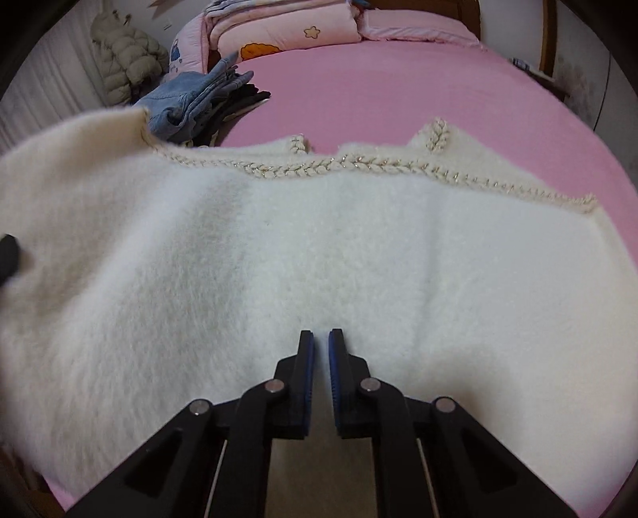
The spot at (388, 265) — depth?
5.4 inches.
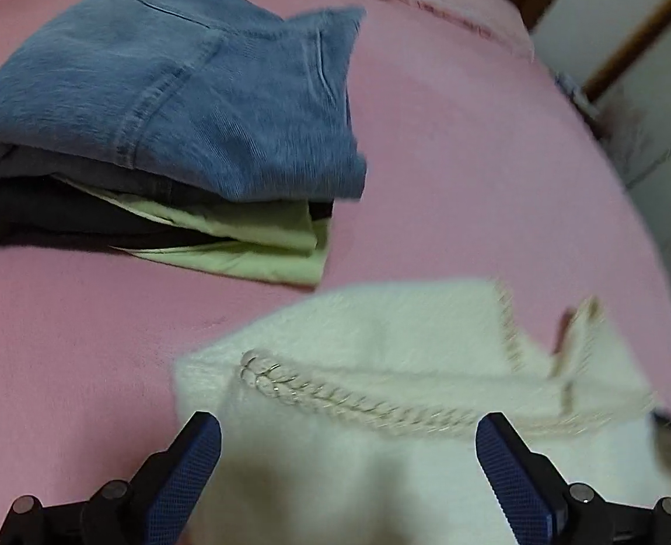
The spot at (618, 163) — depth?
54.2 inches.
